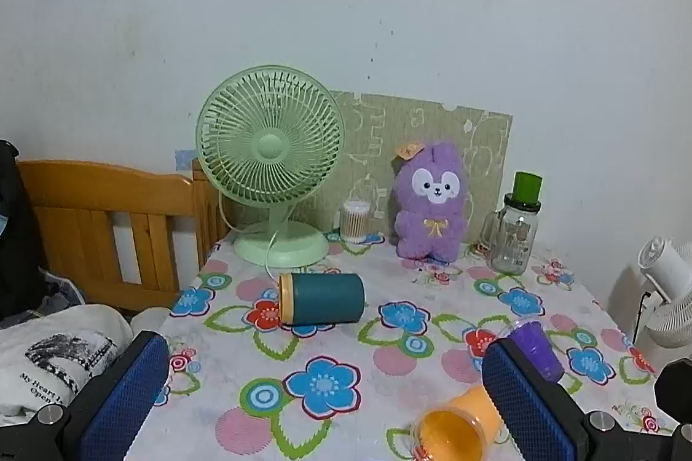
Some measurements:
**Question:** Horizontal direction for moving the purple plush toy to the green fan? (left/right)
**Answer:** Left.

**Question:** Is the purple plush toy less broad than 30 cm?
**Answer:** Yep.

